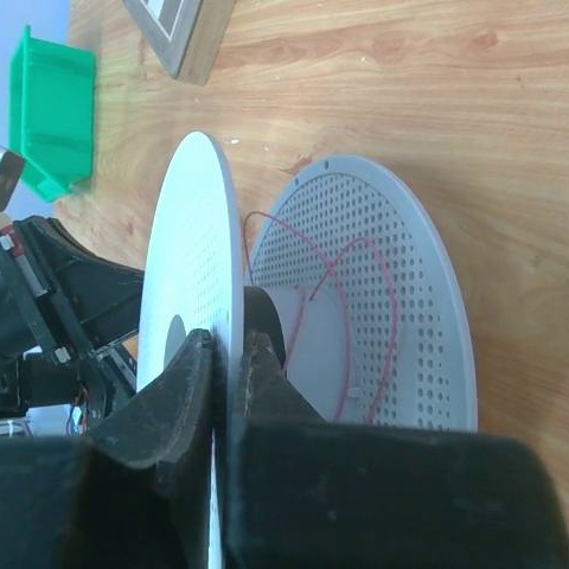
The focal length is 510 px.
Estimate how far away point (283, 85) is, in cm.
28.8
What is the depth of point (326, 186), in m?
0.22
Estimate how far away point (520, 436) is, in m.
0.17
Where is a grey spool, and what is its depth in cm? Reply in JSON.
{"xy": [346, 200], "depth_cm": 20.8}
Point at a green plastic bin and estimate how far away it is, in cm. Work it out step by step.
Position in the image: (53, 68)
Edge pixels: (49, 200), (53, 43)
Span in pixels = √((53 - 49)² + (200 - 43)²) = 157 px
True span ≈ 18.5 cm
Distance = focal length · true span / span in pixels = 510 · 18.5 / 157 = 60.1 cm
